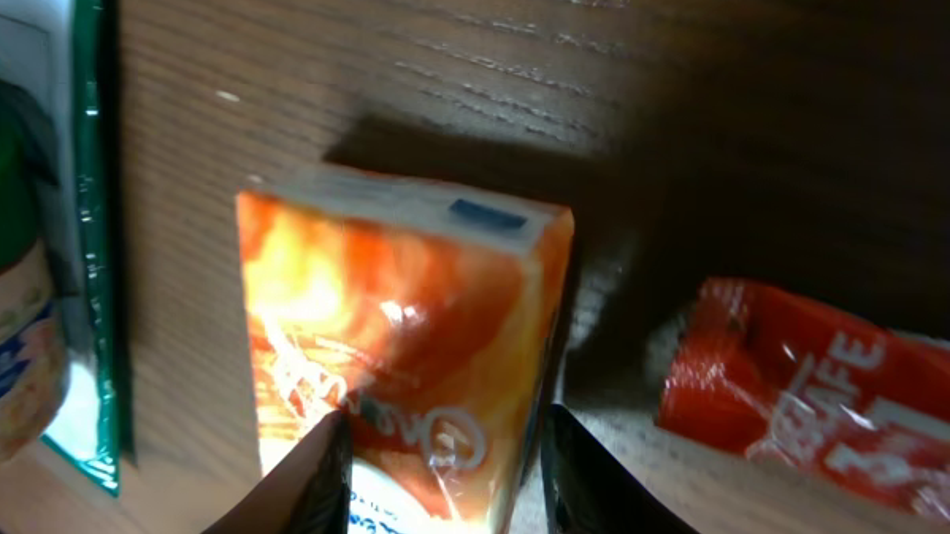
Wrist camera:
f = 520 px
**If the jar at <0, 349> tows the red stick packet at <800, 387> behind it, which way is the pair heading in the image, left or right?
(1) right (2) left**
(2)

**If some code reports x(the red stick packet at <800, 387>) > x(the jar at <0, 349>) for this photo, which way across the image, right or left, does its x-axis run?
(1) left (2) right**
(2)

